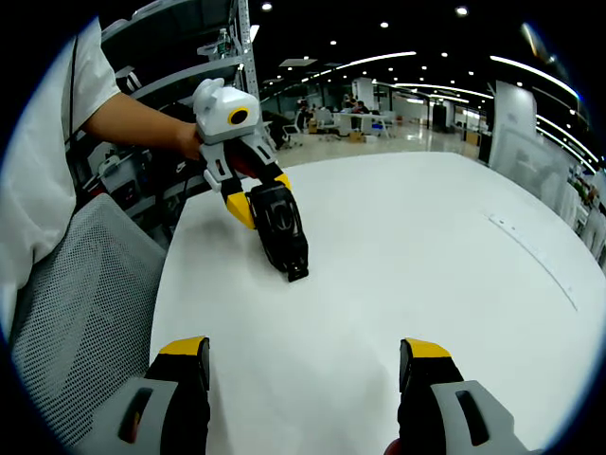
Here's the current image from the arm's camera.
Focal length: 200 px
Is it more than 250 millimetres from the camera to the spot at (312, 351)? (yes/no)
No
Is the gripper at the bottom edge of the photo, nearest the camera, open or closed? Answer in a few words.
Open, with its fingers apart
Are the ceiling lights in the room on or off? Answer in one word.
On
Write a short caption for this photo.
Hand-held gripper holding a black object over a white table
